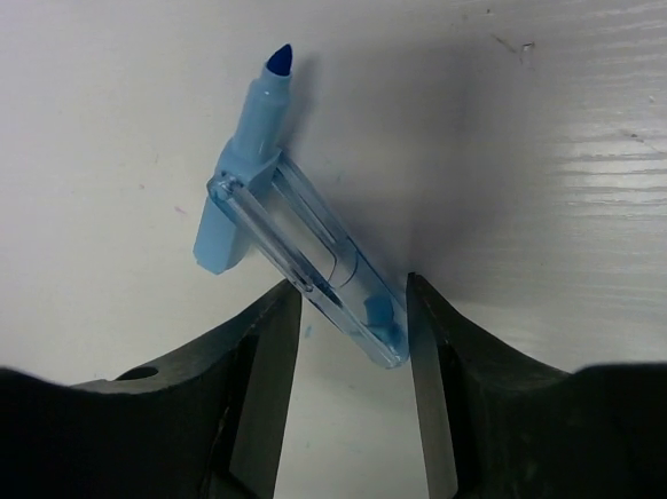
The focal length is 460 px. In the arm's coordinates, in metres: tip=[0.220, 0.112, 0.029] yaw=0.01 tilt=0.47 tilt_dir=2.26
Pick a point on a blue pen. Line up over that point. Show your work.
Blue pen: pixel (381, 324)
Going straight down, the gripper lands at: (353, 286)
Gap right in the picture ≈ 0.011 m
Gap up in the picture ≈ -0.011 m
Picture right, in the arm's axes = (cos(yaw), sin(yaw)) = (cos(0.01), sin(0.01)) = (1.000, 0.010)
Picture up, in the arm's axes = (-sin(yaw), cos(yaw)) = (-0.010, 1.000)
Move = gap right · picture right + gap up · picture up = 0.011 · (1.000, 0.010) + (-0.011) · (-0.010, 1.000) = (0.011, -0.011) m
New position = tip + move = (0.220, 0.112) + (0.011, -0.011) = (0.231, 0.101) m
Length of the move = √(0.011² + (-0.011)²) = 0.016 m
Lined up already (within 0.02 m)? 0.016 < 0.02, so yes
